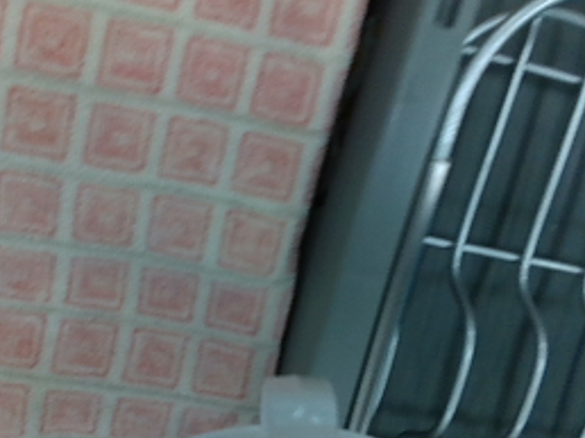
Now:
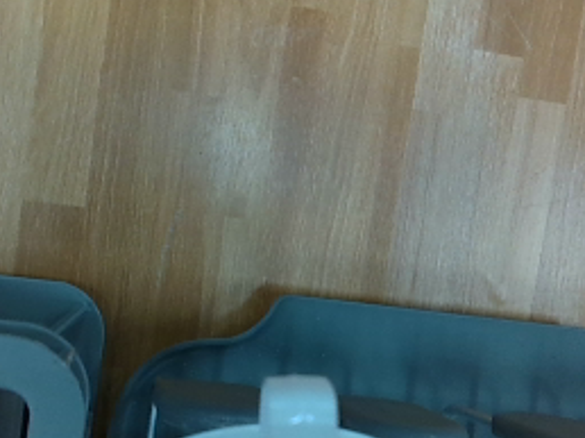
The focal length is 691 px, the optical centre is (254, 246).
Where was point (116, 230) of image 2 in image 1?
out of view
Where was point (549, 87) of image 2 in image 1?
out of view
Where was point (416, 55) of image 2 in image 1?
out of view
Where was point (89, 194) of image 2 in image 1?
out of view
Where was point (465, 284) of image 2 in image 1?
out of view
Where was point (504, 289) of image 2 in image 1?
out of view
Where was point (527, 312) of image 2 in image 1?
out of view
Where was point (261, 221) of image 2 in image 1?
out of view
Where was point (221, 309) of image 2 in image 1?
out of view
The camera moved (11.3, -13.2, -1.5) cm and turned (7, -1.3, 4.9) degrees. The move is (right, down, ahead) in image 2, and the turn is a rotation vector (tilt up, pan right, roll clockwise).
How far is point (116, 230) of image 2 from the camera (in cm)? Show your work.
Match in image 1: out of view, so can't triangulate
Estimated depth ~ 31.9 cm
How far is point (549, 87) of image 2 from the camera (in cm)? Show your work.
Match in image 1: out of view, so can't triangulate
Estimated depth ~ 34.8 cm
